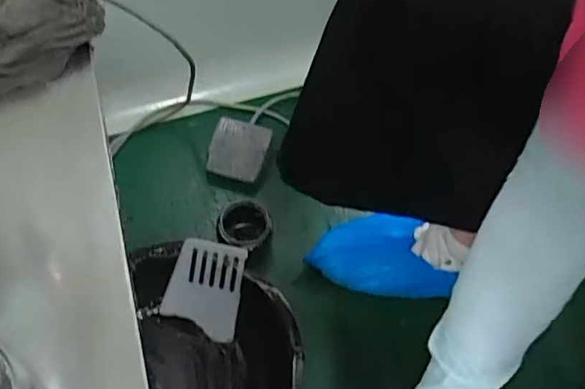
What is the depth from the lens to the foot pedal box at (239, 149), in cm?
78.3
